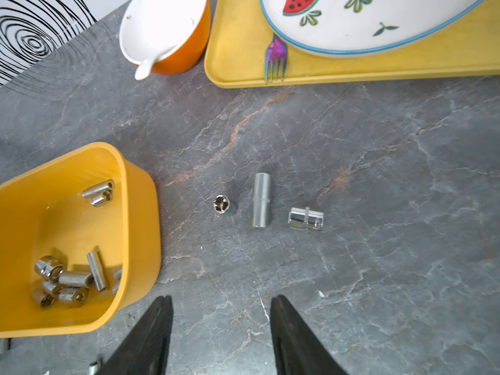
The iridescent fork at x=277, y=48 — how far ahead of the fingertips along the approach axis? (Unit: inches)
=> The iridescent fork at x=277, y=48: 8.1 in.
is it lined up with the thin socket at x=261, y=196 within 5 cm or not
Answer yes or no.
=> Yes
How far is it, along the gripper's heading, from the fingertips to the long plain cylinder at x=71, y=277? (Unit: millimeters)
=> 119 mm more.
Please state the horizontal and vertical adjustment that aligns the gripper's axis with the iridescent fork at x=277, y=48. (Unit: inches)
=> It's 2.4 in right and 4.4 in up in the gripper's frame.
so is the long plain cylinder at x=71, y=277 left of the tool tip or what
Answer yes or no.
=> Yes
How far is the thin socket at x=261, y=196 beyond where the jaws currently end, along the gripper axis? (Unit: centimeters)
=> 10.9 cm forward.
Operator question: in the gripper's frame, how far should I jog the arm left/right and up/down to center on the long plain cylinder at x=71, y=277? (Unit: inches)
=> Move 7.2 in left and 4.7 in down.
